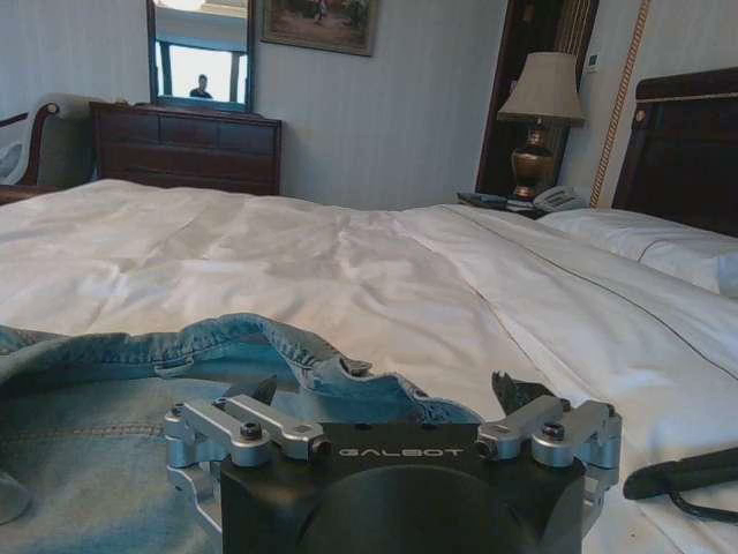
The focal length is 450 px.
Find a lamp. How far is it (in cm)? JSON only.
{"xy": [544, 98], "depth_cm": 215.5}
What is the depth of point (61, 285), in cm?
65.8
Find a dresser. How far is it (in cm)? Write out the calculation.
Pixel: (165, 147)
Endpoints: (95, 141), (279, 155)
Span in the image = √((279 − 95)² + (155 − 141)²) = 185 px
True span ≈ 114.6 cm
Depth = focal length × true span ÷ span in the image = 450 × 114.6 ÷ 185 = 278.8 cm
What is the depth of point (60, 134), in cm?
267.8
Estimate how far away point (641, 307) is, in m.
0.661
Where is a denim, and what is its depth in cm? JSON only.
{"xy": [85, 487], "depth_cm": 33.7}
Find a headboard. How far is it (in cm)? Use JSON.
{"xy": [680, 166], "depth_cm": 166.1}
